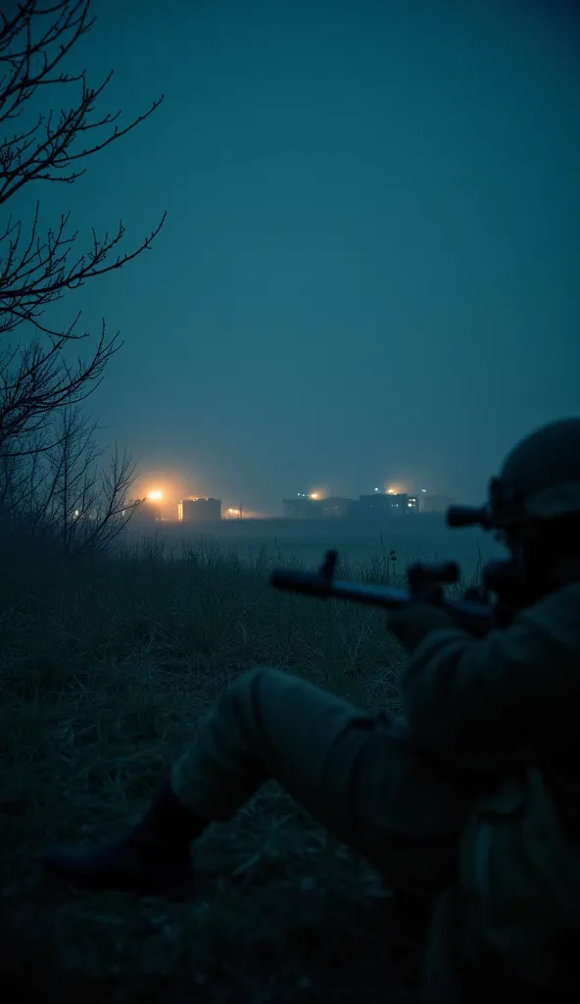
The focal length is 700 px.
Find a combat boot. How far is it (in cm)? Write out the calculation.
Position in the image: (135, 853)
Endpoints: (51, 879), (208, 824)
Apparent span = √((208 - 51)² + (879 - 824)²) = 166 px
Physical span ≈ 31.0 cm
Distance = focal length × physical span / apparent span = 700 × 31.0 / 166 = 130.7 cm
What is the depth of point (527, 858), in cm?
85.2
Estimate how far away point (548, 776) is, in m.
0.887
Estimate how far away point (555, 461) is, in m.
0.989
